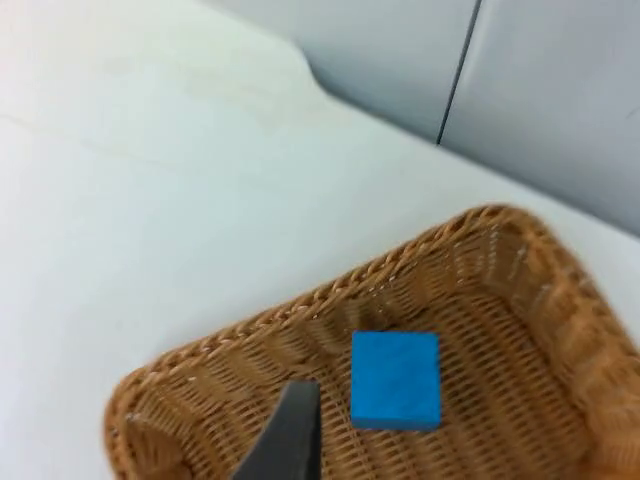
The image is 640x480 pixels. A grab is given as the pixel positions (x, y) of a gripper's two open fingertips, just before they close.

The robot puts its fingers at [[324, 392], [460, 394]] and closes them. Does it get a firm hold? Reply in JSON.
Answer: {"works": true}

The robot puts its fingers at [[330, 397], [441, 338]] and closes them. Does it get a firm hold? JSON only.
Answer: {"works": true}

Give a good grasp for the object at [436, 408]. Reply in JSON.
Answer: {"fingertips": [[333, 381], [450, 382]]}

